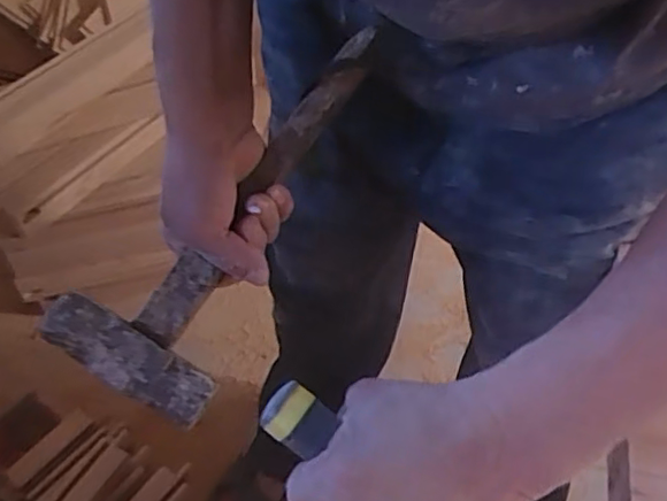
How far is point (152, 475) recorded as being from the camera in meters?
0.942

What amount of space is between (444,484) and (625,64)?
0.313 metres

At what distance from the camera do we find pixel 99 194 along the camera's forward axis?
1.067m

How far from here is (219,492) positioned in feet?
3.410

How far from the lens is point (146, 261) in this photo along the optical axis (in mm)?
1219

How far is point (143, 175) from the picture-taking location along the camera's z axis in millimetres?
1118

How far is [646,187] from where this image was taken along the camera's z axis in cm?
51.1

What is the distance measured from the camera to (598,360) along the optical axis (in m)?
0.297

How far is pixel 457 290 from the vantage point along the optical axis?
4.272 feet

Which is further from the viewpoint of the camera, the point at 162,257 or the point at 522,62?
the point at 162,257

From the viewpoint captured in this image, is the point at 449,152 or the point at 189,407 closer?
the point at 189,407

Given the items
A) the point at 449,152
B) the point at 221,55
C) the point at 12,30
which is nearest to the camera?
the point at 221,55

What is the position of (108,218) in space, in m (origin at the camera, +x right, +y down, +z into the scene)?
(-0.392, -0.055, 1.183)

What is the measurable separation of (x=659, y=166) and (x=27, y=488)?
874mm

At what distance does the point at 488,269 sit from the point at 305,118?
9.17 inches

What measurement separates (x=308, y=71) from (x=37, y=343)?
3.033ft

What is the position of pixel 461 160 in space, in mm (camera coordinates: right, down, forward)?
(111, -78, 585)

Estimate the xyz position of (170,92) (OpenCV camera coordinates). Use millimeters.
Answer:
(-109, -106, 455)

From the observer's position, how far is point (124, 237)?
119.6cm

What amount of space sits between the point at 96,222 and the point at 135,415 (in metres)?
0.359

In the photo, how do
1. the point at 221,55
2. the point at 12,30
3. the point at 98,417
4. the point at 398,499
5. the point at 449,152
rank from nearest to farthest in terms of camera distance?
the point at 398,499
the point at 221,55
the point at 449,152
the point at 98,417
the point at 12,30

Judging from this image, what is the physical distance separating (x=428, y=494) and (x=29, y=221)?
846 millimetres

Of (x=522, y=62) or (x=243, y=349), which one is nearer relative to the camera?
(x=522, y=62)
